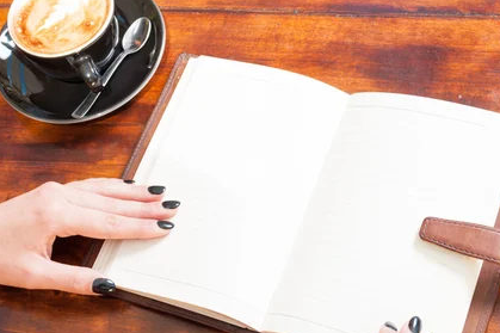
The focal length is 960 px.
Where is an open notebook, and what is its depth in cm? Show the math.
Pixel: (313, 204)
Edge pixels: (105, 244), (499, 208)
Size in the image = √((499 − 105)² + (244 − 208)²) = 396 px
Real size ≈ 30.0 cm
Distance from the camera = focal length × real size / size in the image = 960 × 30.0 / 396 = 72.7 cm
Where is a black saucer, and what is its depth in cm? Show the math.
Pixel: (71, 94)
Edge pixels: (7, 102), (165, 29)
Size in the image = √((165 − 7)² + (102 − 29)²) = 174 px
Real size ≈ 14.8 cm
Distance from the camera = focal length × real size / size in the image = 960 × 14.8 / 174 = 81.7 cm
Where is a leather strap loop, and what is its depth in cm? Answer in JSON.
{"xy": [482, 244], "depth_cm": 69.3}
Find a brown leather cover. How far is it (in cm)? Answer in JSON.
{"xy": [481, 290], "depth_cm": 71.4}
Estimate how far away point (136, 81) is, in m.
0.814
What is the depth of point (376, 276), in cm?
70.4
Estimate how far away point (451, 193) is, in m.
0.718
